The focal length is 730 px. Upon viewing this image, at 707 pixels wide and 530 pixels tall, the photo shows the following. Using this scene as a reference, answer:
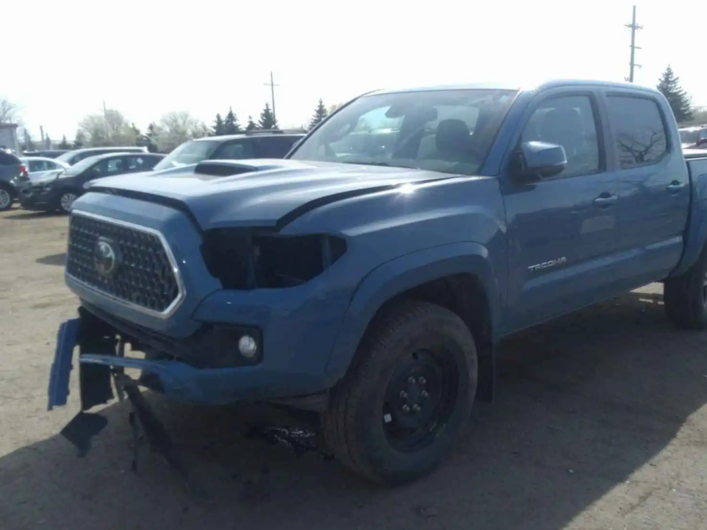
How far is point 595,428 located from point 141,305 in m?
2.72

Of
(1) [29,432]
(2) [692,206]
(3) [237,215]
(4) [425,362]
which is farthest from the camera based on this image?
(2) [692,206]

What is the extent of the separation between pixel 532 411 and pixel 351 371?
176 cm

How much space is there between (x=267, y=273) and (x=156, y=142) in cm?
6201

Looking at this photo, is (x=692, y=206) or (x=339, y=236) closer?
(x=339, y=236)

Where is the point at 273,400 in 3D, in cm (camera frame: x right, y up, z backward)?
(-35, -60, -324)

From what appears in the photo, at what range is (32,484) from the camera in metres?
3.73

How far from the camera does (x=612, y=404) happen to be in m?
4.67

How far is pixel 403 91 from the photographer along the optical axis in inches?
193

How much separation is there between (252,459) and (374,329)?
1.13m

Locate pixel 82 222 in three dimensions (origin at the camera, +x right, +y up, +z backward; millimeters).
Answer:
(-1415, 219, -3910)

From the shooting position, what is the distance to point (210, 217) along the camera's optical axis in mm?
3107

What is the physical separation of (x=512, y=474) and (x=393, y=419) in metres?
0.75

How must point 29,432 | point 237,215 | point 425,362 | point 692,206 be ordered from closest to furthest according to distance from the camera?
1. point 237,215
2. point 425,362
3. point 29,432
4. point 692,206

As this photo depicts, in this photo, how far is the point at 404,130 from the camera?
4498 mm

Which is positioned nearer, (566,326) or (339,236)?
(339,236)

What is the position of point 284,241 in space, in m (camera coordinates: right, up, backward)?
(-0.30, 0.10, -3.19)

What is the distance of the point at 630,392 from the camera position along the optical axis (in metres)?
4.87

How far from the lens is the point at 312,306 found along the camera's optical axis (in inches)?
119

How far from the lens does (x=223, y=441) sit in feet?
13.5

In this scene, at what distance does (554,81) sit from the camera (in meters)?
4.55

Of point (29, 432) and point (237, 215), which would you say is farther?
point (29, 432)

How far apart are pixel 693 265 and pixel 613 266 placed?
1.47m
